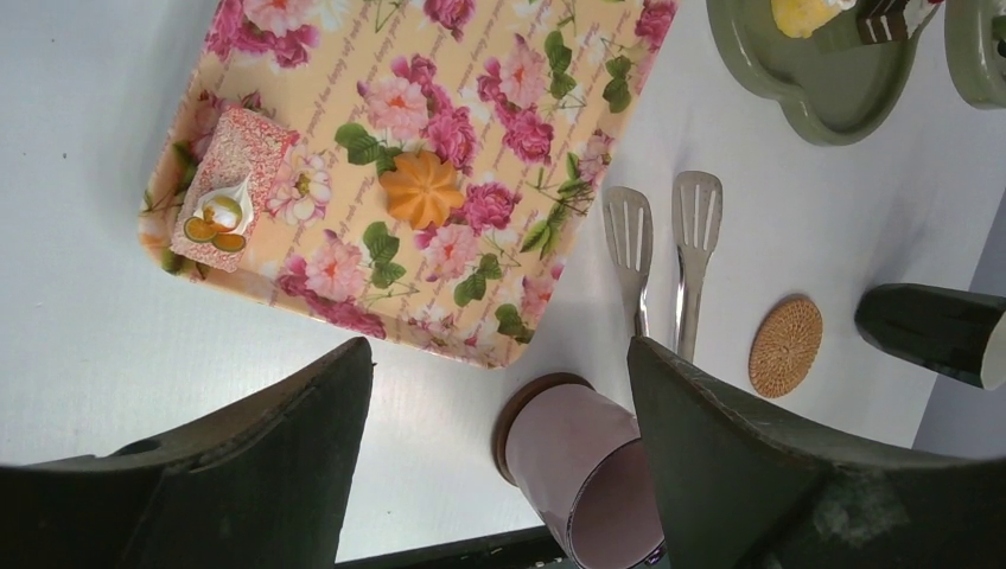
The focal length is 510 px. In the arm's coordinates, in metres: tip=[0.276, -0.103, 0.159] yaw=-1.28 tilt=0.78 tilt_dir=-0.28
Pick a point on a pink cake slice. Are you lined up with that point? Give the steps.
Pink cake slice: at (249, 142)
Where the gripper would land if lowered straight down: (374, 260)
Offset right in the picture ≈ -0.055 m
Offset up in the picture ≈ 0.060 m
Picture right, in the arm's axes = (cos(yaw), sin(yaw)) = (cos(-1.28), sin(-1.28)) = (0.287, -0.958)
Picture up, in the arm's axes = (-sin(yaw), cos(yaw)) = (0.958, 0.287)
Move = offset right × picture right + offset up × picture up = -0.055 × (0.287, -0.958) + 0.060 × (0.958, 0.287) = (0.042, 0.070) m
Goal = tip + move = (0.276, -0.103) + (0.042, 0.070) = (0.318, -0.033) m
Length of the move = √(0.042² + 0.070²) = 0.082 m
Lined up (within 0.02 m)? 0.082 ≥ 0.02, so no
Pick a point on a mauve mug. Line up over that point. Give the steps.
Mauve mug: at (571, 455)
Where the gripper would land if lowered straight down: (374, 260)
Offset right in the picture ≈ 0.085 m
Offset up in the picture ≈ -0.107 m
Picture right, in the arm's axes = (cos(yaw), sin(yaw)) = (cos(-1.28), sin(-1.28)) = (0.287, -0.958)
Picture up, in the arm's axes = (-sin(yaw), cos(yaw)) = (0.958, 0.287)
Move = offset right × picture right + offset up × picture up = 0.085 × (0.287, -0.958) + (-0.107) × (0.958, 0.287) = (-0.078, -0.112) m
Goal = tip + move = (0.276, -0.103) + (-0.078, -0.112) = (0.198, -0.215) m
Length of the move = √((-0.078)² + (-0.112)²) = 0.136 m
Already lined up (within 0.02 m)? 0.136 ≥ 0.02, so no
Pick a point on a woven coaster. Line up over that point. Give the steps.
Woven coaster: at (787, 338)
Where the gripper would land if lowered straight down: (374, 260)
Offset right in the picture ≈ 0.374 m
Offset up in the picture ≈ -0.110 m
Picture right, in the arm's axes = (cos(yaw), sin(yaw)) = (cos(-1.28), sin(-1.28)) = (0.287, -0.958)
Picture up, in the arm's axes = (-sin(yaw), cos(yaw)) = (0.958, 0.287)
Move = offset right × picture right + offset up × picture up = 0.374 × (0.287, -0.958) + (-0.110) × (0.958, 0.287) = (0.002, -0.390) m
Goal = tip + move = (0.276, -0.103) + (0.002, -0.390) = (0.278, -0.493) m
Length of the move = √(0.002² + (-0.390)²) = 0.390 m
Already lined up (within 0.02 m)? 0.390 ≥ 0.02, so no
